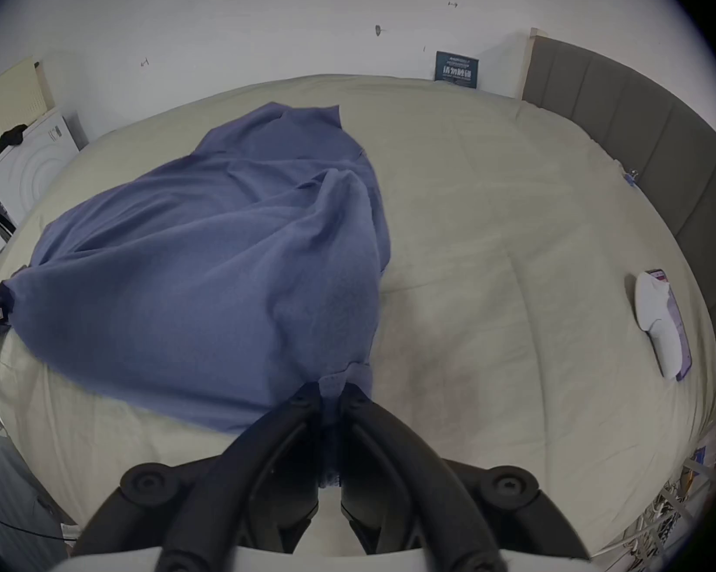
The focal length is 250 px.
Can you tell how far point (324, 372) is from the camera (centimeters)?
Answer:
12.3 centimeters.
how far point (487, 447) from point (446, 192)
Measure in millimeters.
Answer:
224 millimeters.
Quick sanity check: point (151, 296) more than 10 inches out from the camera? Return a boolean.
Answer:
False
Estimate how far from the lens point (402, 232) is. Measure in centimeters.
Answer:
20.1 centimeters.
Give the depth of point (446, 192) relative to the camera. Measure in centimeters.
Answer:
23.2 centimeters.
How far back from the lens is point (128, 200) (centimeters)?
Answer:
21.8 centimeters.
